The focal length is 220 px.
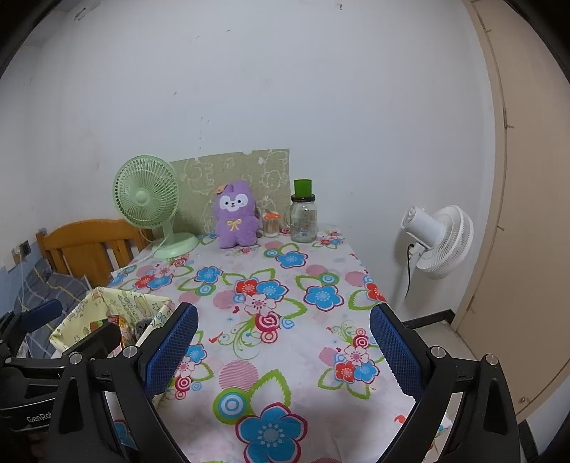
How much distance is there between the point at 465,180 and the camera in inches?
28.68

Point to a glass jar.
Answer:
(304, 221)

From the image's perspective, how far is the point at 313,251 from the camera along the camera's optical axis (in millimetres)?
616

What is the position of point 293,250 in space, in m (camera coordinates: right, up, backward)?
(0.027, -0.019, -0.627)

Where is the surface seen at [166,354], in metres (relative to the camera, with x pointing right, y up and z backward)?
(-0.048, -0.045, -0.072)

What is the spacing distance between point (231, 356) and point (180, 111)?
0.75 meters

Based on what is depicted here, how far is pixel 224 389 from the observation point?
0.25 m

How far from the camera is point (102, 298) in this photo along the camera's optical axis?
30.3cm

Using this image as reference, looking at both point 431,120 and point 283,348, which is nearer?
point 283,348

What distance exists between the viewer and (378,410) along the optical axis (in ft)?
0.65

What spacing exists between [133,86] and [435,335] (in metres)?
1.99

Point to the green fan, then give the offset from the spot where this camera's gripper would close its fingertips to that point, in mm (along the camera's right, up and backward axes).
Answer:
(148, 207), offset (-370, 137, -383)

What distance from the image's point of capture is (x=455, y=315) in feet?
3.36

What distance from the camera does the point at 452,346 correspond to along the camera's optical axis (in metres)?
0.93

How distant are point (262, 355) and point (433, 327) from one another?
1.33m

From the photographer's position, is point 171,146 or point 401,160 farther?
point 401,160

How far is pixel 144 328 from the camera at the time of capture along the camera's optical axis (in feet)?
0.81

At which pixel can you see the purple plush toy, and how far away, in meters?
(235, 219), 0.646 meters

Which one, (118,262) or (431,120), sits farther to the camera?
(118,262)

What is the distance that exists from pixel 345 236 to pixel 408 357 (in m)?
0.78
